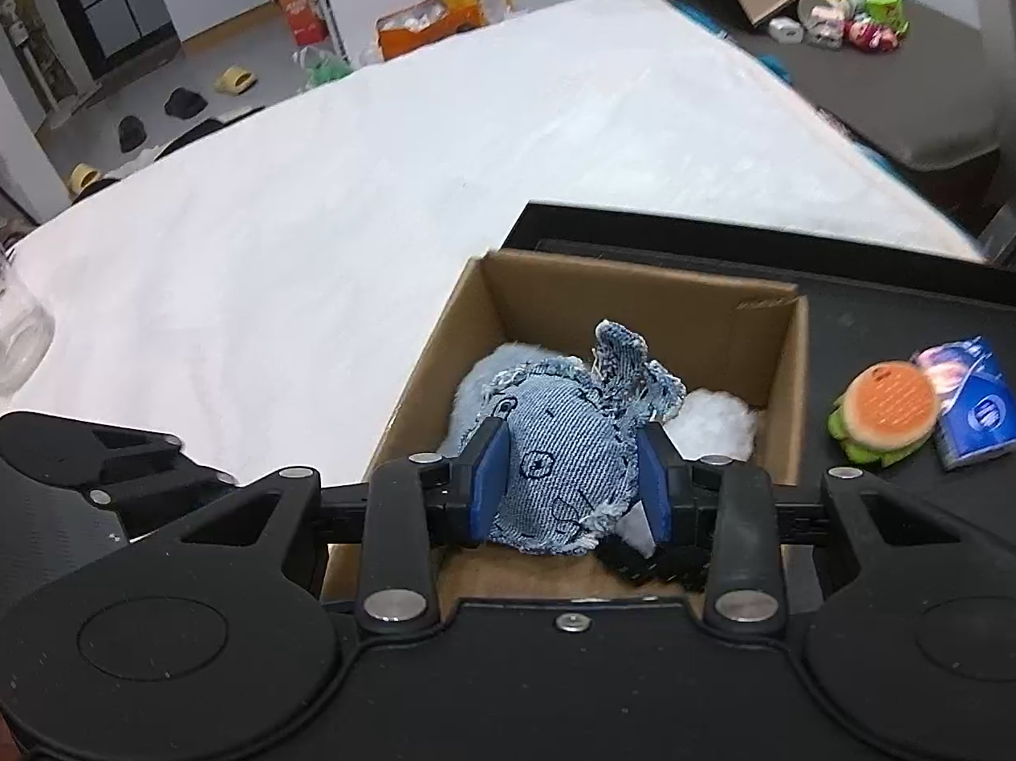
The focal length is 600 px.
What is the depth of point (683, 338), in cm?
28.0
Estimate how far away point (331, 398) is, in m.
0.360
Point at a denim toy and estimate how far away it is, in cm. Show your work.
Pixel: (572, 417)
Endpoints: (510, 546), (617, 323)
Size in pixels = sqrt((617 - 510)^2 + (546 - 323)^2) = 247 px
Physical size: about 6.0 cm
Depth = focal length * physical size / size in pixels = 600 * 6.0 / 247 = 14.6 cm
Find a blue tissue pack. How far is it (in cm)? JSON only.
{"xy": [982, 424], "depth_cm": 26.3}
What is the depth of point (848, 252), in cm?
35.1
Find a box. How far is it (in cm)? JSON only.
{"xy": [724, 333], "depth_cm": 27.1}
